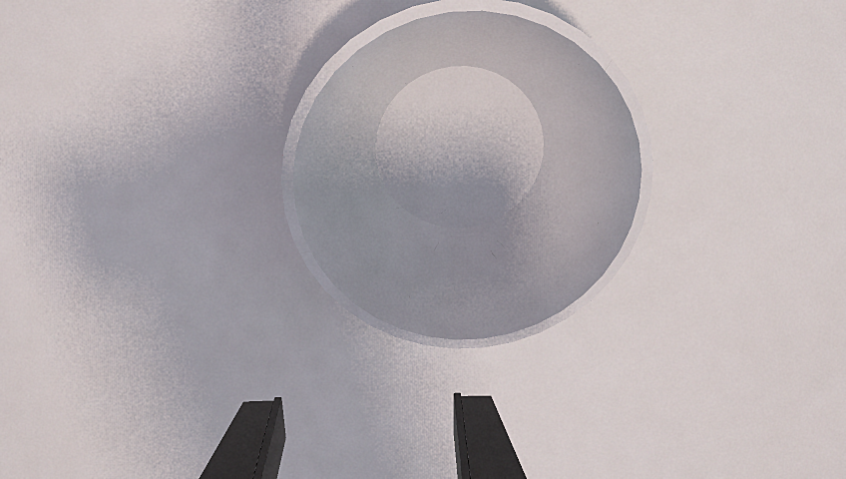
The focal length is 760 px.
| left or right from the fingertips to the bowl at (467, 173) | Right. |
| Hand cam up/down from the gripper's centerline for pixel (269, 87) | Up. |
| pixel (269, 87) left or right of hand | Left. |
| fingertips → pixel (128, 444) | 16 centimetres. |
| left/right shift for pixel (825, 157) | 14 centimetres right. |
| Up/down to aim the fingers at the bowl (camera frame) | Up. |
